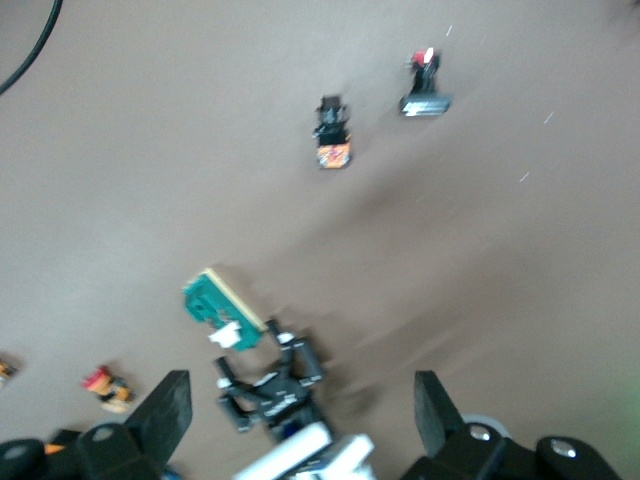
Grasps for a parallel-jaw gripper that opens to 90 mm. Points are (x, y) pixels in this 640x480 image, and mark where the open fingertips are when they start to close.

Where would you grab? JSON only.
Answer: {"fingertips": [[308, 134], [357, 129]]}

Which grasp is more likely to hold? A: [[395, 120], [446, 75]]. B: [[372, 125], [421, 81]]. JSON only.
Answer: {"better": "A", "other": "finger_hits_object"}

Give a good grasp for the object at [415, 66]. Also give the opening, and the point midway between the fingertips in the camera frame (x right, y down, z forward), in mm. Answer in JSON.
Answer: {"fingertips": [[422, 39], [425, 124]], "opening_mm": 86, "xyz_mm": [109, -170, 415]}

